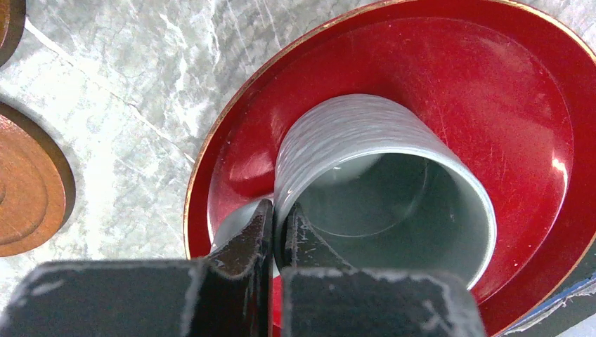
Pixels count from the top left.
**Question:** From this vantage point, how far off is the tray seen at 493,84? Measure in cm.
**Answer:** Approximately 20cm.

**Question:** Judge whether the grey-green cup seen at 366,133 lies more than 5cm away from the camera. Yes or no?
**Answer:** yes

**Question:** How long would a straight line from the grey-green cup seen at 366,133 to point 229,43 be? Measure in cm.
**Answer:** Straight line: 10cm.

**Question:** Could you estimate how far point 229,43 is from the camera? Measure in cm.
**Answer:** 17cm.

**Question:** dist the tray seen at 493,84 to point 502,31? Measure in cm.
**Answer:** Around 3cm, point to point.

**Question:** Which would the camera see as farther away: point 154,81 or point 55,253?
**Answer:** Farther: point 55,253

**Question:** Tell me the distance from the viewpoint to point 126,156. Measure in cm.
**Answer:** Around 19cm.

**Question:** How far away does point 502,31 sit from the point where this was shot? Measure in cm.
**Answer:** Looks like 18cm.

